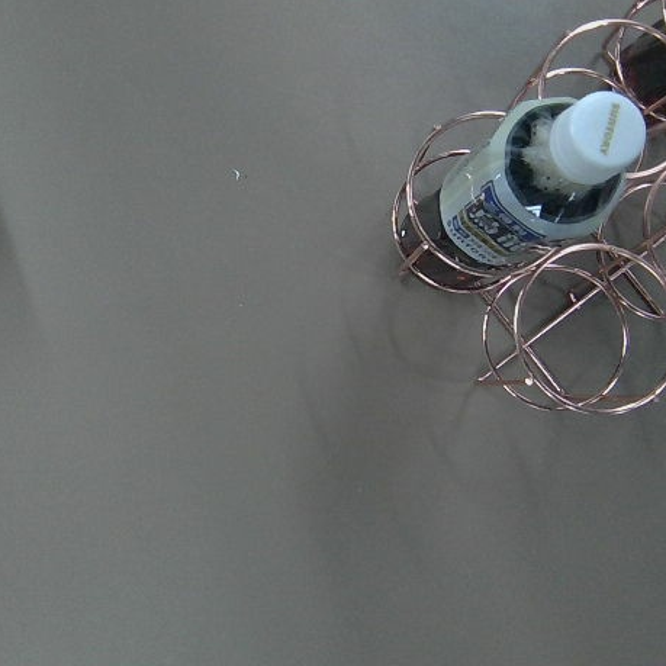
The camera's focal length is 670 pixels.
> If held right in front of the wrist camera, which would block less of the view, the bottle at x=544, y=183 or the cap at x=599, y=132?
The cap
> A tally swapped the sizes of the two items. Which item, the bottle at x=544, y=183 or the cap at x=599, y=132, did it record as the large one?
The cap
